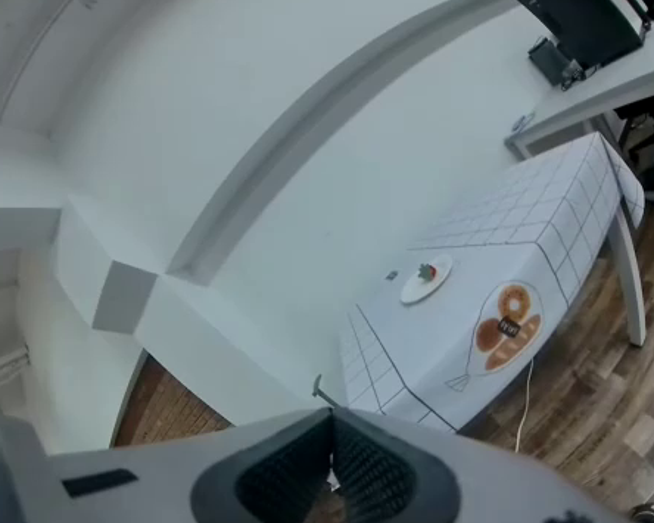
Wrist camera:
<question>how far the surface at (497, 159) from the plate at (422, 286)
Measure in inches.</question>
<answer>34.8 inches</answer>
<question>Any idea how far the surface at (301, 204) is from the surface at (255, 181) (inches)?</question>
<answer>8.9 inches</answer>
<question>whats closer to the camera the surface at (497, 159) or the plate at (422, 286)</question>
<answer>the plate at (422, 286)</answer>
<question>If I'm looking through this camera, how far away is the surface at (301, 204) (inches)?</question>
<answer>36.8 inches</answer>
<question>Compute the depth of the surface at (150, 420) in camera coordinates. Measure in inches.</question>
<answer>39.6 inches</answer>
